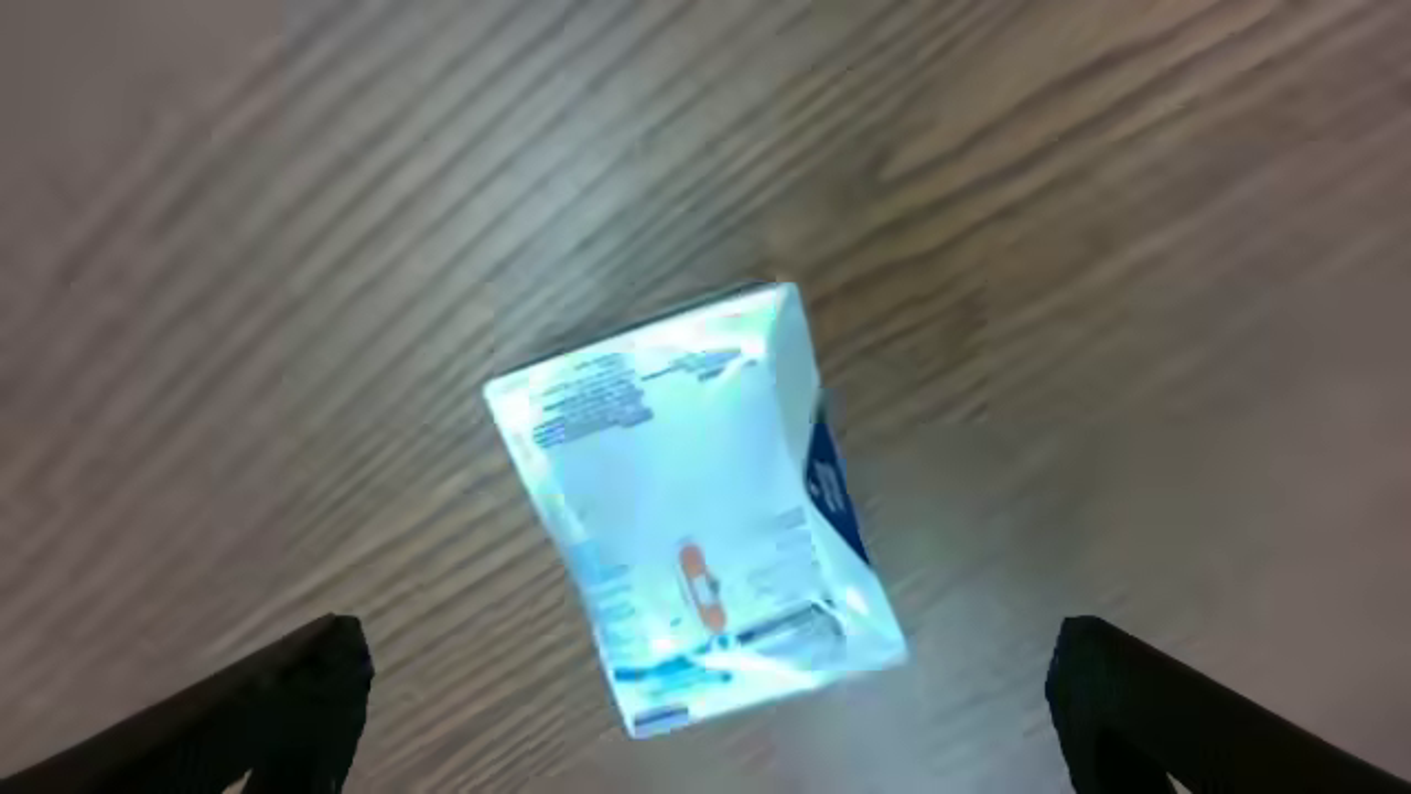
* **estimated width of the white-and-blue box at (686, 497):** 7 centimetres.
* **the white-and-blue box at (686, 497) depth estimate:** 18 centimetres.
